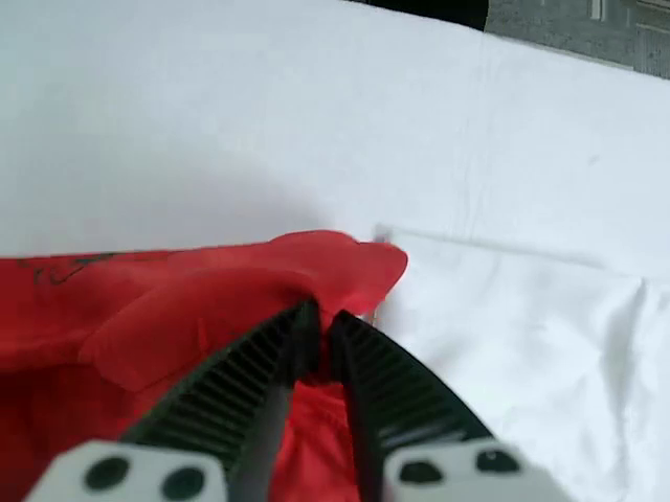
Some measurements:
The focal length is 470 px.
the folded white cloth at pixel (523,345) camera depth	28.8 centimetres
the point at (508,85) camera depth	33.7 centimetres
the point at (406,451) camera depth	8.0 centimetres
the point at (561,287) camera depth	30.3 centimetres
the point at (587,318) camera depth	29.7 centimetres
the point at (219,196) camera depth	29.9 centimetres
